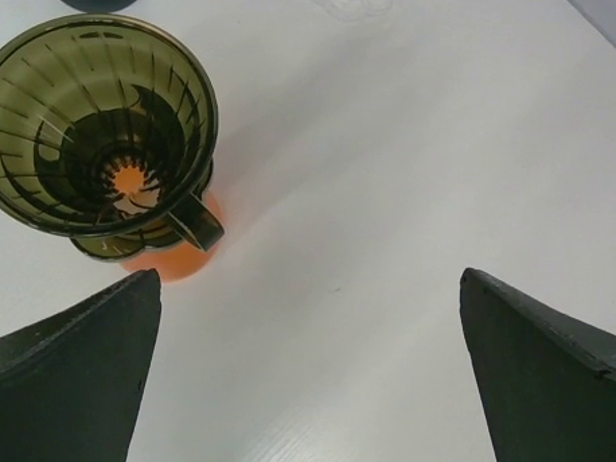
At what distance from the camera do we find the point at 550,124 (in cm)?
49.4

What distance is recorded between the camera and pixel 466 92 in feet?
1.610

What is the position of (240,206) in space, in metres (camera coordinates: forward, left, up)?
(0.435, 0.056, 0.020)

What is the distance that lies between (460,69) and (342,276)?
23.4 centimetres

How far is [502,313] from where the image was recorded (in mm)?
115

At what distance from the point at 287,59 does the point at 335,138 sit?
86 millimetres

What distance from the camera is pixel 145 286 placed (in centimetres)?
13.8

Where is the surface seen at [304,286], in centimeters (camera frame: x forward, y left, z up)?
(42.6, 0.3, -4.4)

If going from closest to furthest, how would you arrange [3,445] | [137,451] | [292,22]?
[3,445]
[137,451]
[292,22]

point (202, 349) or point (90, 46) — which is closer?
point (90, 46)

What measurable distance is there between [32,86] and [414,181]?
1.025 ft

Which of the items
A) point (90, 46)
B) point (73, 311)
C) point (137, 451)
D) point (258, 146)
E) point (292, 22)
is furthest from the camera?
point (292, 22)

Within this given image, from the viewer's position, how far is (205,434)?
0.389 meters

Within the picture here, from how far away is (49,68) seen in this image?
0.244 m

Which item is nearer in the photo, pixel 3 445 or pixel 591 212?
pixel 3 445

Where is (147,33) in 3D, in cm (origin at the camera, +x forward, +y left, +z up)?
(23.9, 7.4, 9.1)

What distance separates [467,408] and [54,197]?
1.111 ft

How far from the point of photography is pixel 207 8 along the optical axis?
1.562 feet

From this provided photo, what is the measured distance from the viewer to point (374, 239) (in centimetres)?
44.3

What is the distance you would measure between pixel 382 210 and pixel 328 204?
0.047 metres

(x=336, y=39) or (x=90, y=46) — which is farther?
(x=336, y=39)

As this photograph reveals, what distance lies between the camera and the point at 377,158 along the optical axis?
18.19 inches

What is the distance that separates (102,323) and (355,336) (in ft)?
1.076
